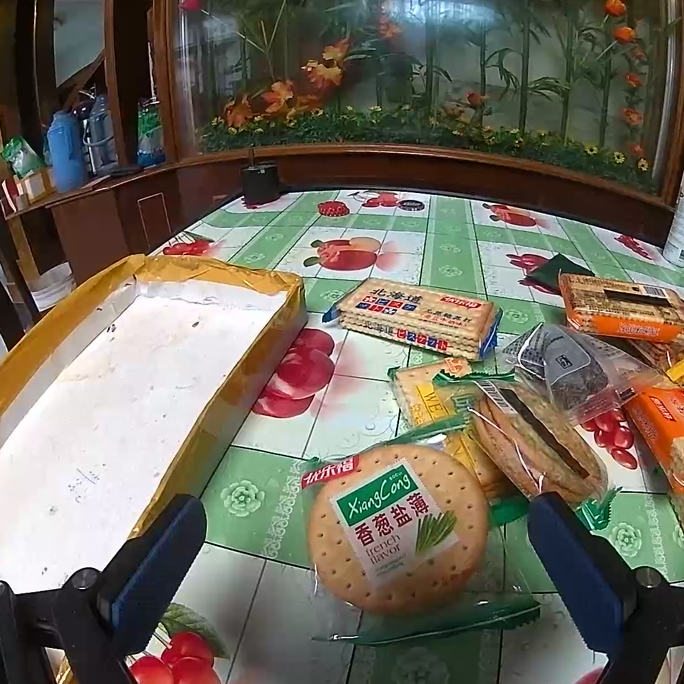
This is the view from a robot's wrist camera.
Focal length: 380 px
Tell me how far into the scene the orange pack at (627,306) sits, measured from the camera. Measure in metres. The camera is 0.228 metres from the orange pack at (627,306).
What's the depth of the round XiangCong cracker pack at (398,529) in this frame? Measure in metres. 0.143 metres.
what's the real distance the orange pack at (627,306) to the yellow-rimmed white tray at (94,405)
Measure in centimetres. I get 38.8 centimetres.
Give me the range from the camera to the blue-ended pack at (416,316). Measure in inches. I'd estimate 10.1 inches.
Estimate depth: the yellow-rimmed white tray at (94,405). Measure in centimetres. 22.0 centimetres from the camera.
